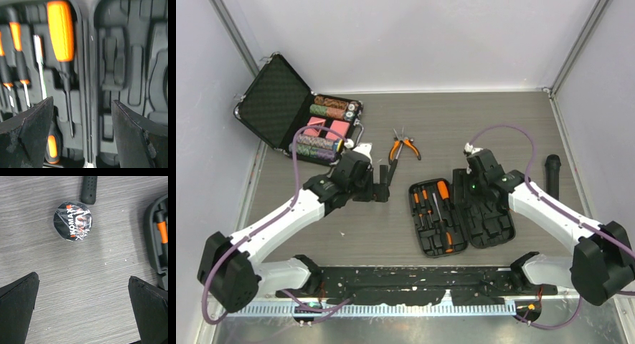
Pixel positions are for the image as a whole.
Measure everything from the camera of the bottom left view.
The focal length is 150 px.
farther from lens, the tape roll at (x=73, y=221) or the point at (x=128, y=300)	The point at (x=128, y=300)
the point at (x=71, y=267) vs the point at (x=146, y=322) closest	The point at (x=146, y=322)
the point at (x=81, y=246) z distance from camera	232 millimeters
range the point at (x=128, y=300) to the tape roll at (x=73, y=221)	170 millimeters
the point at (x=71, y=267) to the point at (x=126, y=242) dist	96 millimeters
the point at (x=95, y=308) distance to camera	263 millimeters
